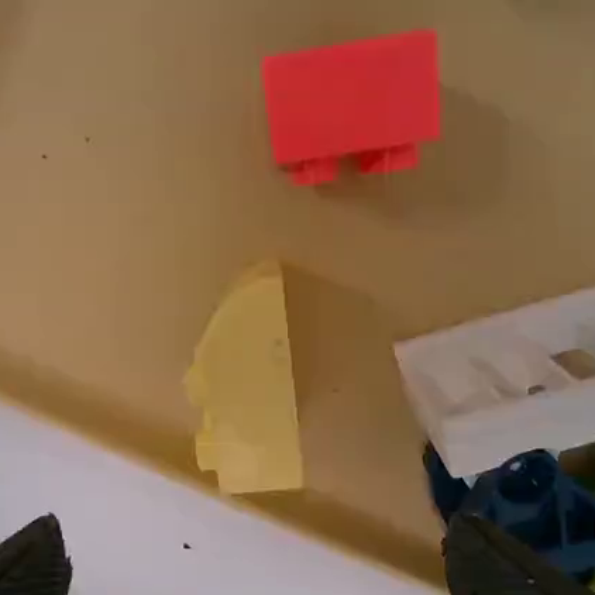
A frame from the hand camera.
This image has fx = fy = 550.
The red block less wide than 1.5 centimetres? Reply YES or NO. Answer: NO
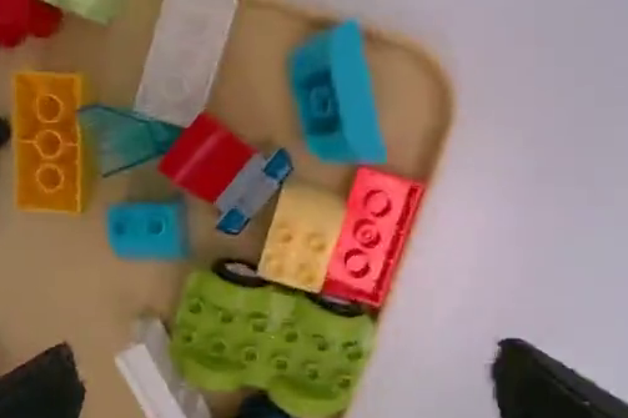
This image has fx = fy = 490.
The pale yellow block at (302, 238) less wide than 2 centimetres? Reply YES or NO. Answer: NO
